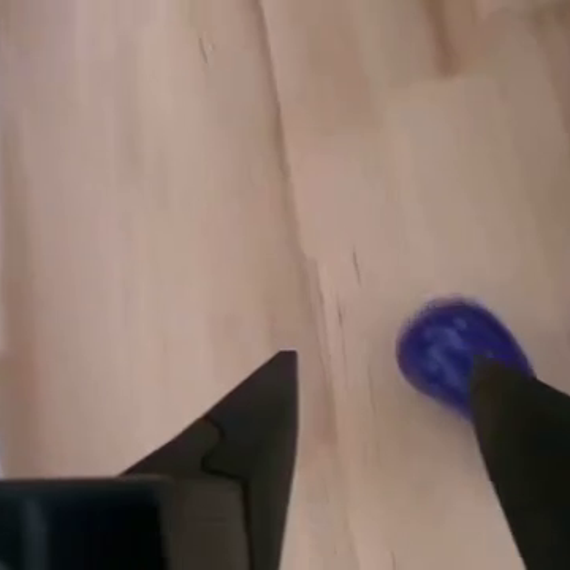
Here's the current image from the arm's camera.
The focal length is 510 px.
how far is the purple toy in front of gripper along the direction its pointing
Report lengths in cm. Round it. Reply in plain English.

The forward offset of the purple toy from the gripper's fingertips along the gripper's axis is 5 centimeters.

How far left/right must the TCP travel to sit in line with the purple toy? Report lengths in cm. Round it. Reply in plain English.

Measured left/right from the fingertips, the purple toy sits 3 centimeters right.

